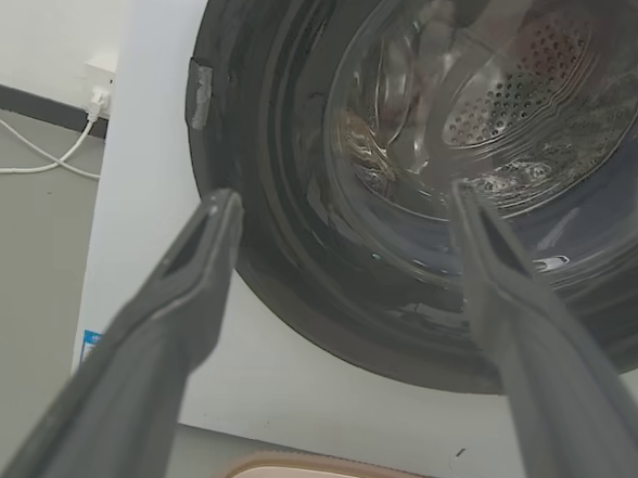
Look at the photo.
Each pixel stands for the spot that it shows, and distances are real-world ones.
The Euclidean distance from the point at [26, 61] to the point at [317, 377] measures 878 mm.
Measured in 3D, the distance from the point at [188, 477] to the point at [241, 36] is 508 mm.
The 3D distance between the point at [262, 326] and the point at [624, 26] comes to 423 mm.
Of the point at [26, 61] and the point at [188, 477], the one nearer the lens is the point at [188, 477].
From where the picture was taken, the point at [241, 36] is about 349 mm away.
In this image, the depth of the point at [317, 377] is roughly 598 mm.
